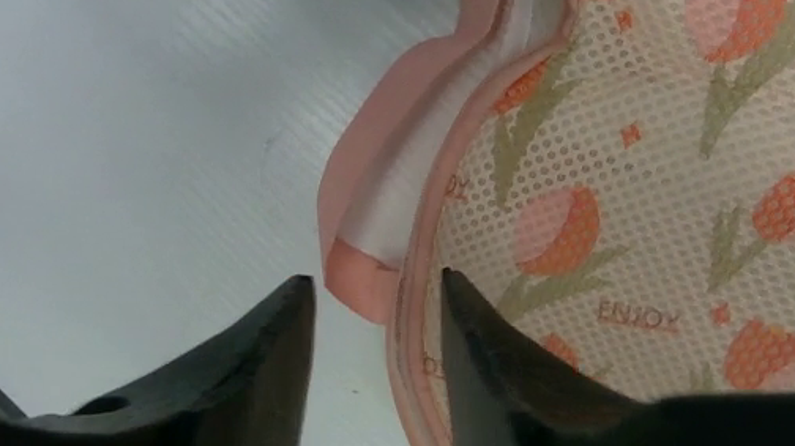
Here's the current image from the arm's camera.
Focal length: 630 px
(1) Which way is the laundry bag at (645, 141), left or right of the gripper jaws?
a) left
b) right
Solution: b
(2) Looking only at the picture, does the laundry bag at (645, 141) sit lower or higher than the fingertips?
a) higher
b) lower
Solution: a
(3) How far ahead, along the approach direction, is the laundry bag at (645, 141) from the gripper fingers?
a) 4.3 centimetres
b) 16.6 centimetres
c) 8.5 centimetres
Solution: a
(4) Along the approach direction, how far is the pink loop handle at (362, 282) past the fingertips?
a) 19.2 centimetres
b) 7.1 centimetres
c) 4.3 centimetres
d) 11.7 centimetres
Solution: c
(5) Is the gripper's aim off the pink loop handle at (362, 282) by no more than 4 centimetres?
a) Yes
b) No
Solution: b
